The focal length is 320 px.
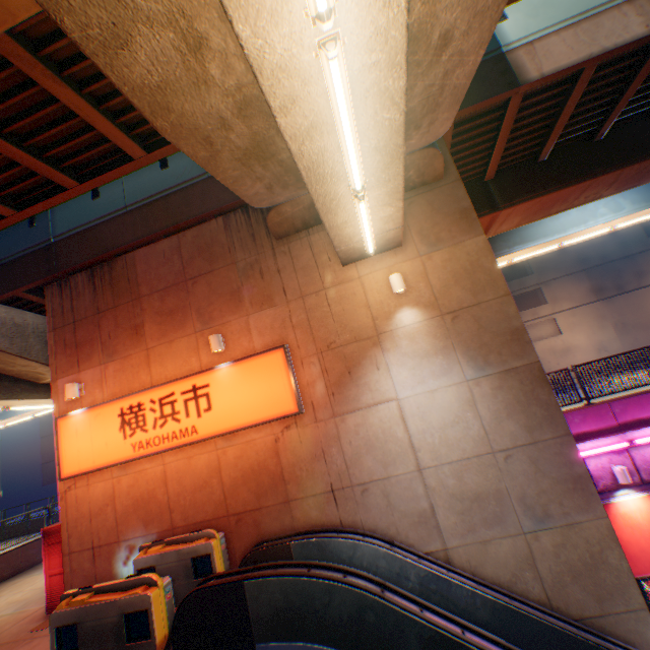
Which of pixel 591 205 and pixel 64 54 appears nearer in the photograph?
pixel 64 54

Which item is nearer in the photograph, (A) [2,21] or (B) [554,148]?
(A) [2,21]

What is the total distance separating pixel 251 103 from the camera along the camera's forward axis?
159 inches

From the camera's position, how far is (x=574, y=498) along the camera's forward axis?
20.3 feet

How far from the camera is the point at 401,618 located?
14.3 feet

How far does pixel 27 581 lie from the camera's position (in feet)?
38.5

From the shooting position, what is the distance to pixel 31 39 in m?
4.85

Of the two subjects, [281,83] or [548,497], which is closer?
[281,83]

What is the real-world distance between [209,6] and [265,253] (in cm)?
570

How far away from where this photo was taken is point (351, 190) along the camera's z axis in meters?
5.18

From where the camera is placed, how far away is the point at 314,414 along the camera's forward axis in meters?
7.54

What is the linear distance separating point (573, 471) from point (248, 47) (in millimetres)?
8318

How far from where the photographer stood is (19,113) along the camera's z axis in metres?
5.82

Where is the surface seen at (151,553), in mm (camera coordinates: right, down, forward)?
(-3786, 4985, 7105)

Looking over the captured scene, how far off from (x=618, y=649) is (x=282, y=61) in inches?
379

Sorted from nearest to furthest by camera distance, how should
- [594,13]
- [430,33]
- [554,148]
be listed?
[430,33] → [594,13] → [554,148]

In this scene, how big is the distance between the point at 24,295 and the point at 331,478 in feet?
37.9

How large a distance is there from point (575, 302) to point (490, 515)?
30.4 metres

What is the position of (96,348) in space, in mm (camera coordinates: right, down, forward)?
(-6451, 675, 9195)

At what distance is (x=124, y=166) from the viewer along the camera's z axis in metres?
7.12

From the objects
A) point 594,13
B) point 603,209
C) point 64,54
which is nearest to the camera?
point 64,54

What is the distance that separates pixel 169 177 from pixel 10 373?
9.07m

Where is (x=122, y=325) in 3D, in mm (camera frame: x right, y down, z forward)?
(-5708, 14, 9156)
